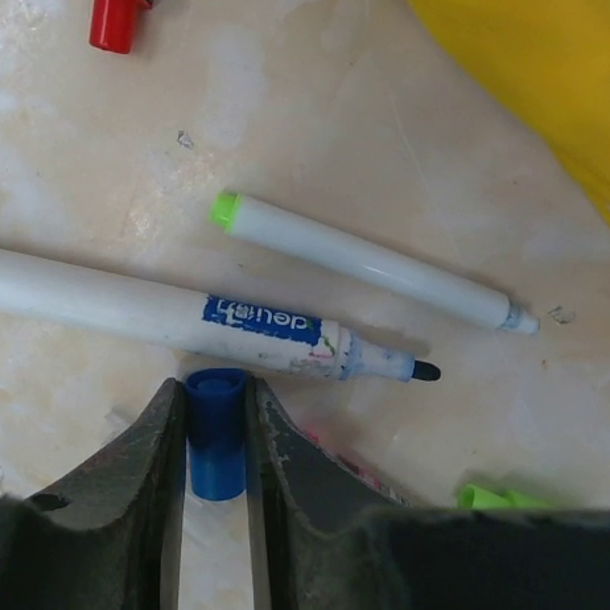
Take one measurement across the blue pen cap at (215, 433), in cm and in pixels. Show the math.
Real span ≈ 3.4 cm
Edge pixels: (215, 369), (215, 501)
Span in pixels = 501 − 369 = 132 px
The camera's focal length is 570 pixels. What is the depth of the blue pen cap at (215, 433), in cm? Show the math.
Depth = focal length × real span / span in pixels = 570 × 3.4 / 132 = 14.7 cm
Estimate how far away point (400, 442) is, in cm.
15.2
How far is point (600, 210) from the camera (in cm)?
13.1
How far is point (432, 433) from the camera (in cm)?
15.1
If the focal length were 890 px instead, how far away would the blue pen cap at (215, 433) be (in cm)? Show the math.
Depth = focal length × real span / span in pixels = 890 × 3.4 / 132 = 22.9 cm
